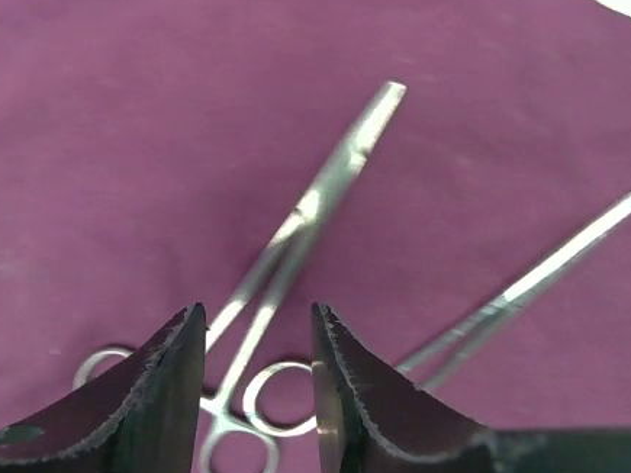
Prompt: Compute the depth of point x=16, y=385 in camera coordinates.
A) 185 millimetres
B) 387 millimetres
Response: A

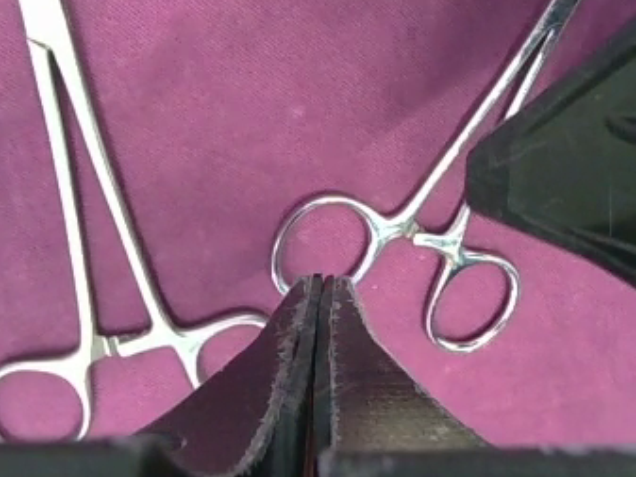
Prompt: Compute the depth of point x=117, y=180 in camera coordinates.
A) 154 millimetres
B) 92 millimetres
C) 33 millimetres
D) 55 millimetres
Response: A

